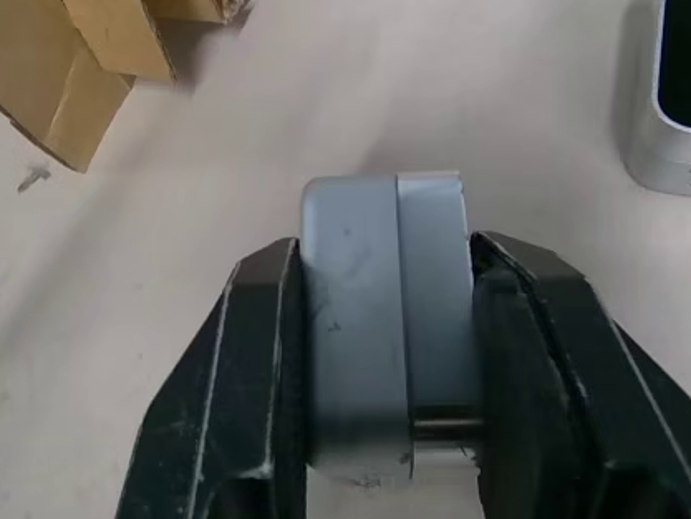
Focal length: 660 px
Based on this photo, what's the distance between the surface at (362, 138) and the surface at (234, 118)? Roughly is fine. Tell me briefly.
About 0.03 m.
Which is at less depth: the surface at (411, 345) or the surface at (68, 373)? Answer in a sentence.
The surface at (411, 345) is nearer.
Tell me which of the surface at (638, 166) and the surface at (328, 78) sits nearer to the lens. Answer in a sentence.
The surface at (638, 166) is closest.
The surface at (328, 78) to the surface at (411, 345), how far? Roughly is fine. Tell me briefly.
About 0.09 m apart.
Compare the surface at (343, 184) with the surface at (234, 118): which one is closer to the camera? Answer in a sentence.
I'd say the surface at (343, 184).
